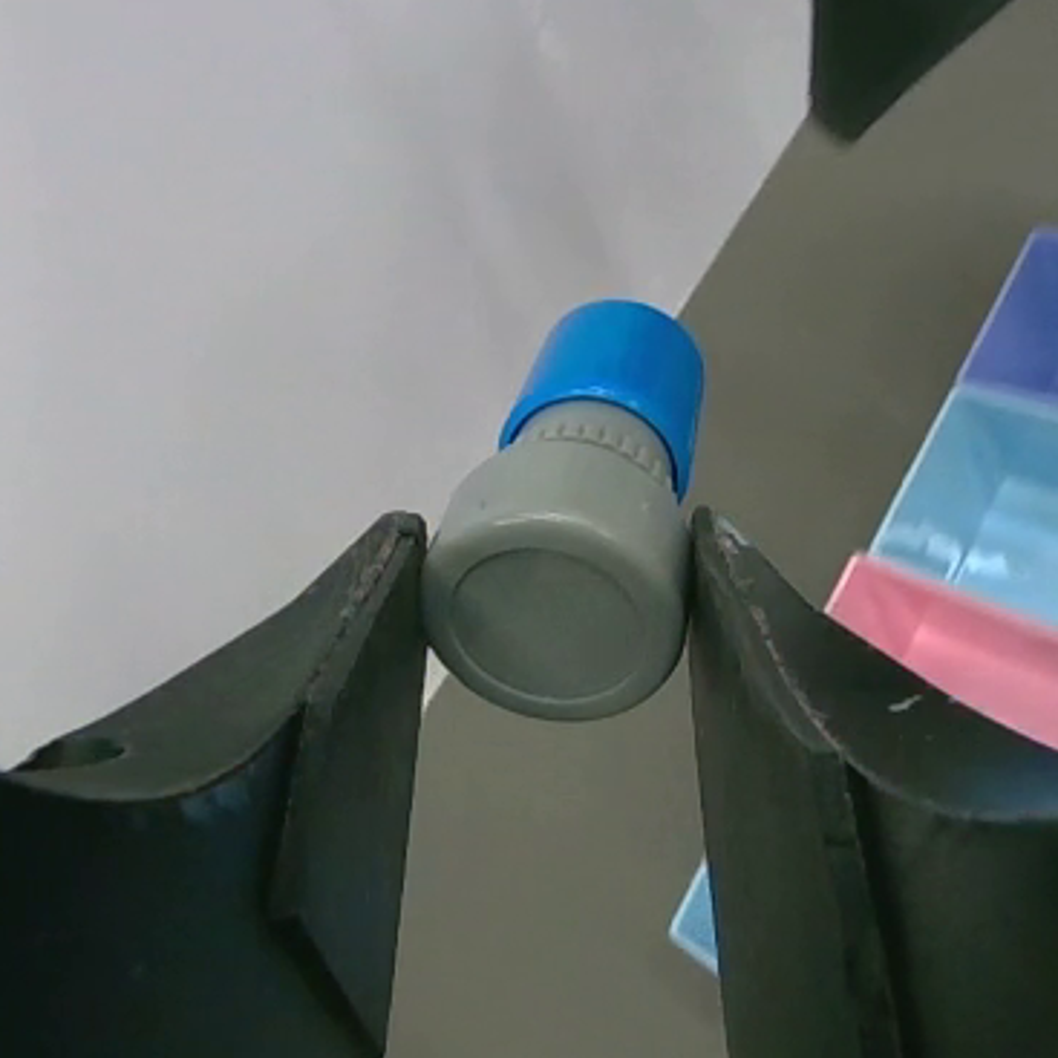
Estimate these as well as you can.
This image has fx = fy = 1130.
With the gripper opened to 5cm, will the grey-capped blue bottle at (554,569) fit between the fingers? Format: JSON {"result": true}
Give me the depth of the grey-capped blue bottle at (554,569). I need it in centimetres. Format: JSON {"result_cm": 12.8}
